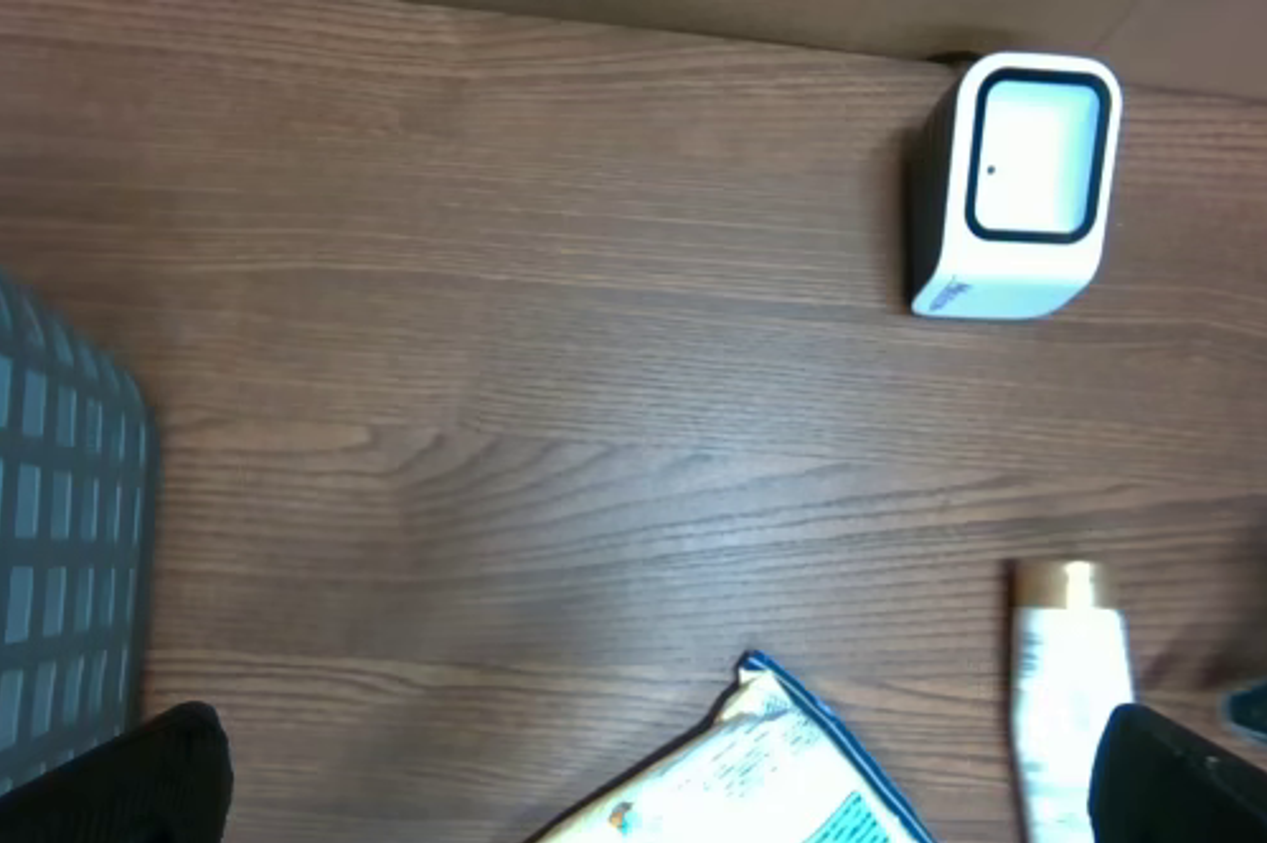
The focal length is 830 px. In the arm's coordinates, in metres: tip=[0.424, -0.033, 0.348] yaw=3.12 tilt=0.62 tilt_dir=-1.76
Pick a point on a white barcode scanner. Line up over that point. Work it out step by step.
White barcode scanner: pixel (1011, 156)
Where the gripper would land: (563, 620)
Offset right in the picture ≈ 0.219 m
Offset up in the picture ≈ 0.238 m
Picture right, in the arm's axes = (cos(yaw), sin(yaw)) = (cos(3.12), sin(3.12)) = (-1.000, 0.022)
Picture up, in the arm's axes = (-sin(yaw), cos(yaw)) = (-0.022, -1.000)
Move = offset right × picture right + offset up × picture up = 0.219 × (-1.000, 0.022) + 0.238 × (-0.022, -1.000) = (-0.224, -0.233) m
Target = tip + move = (0.424, -0.033) + (-0.224, -0.233) = (0.200, -0.266) m
Distance to move = √((-0.224)² + (-0.233)²) = 0.323 m
Lined up to begin with (within 0.02 m)? 0.323 ≥ 0.02, so no
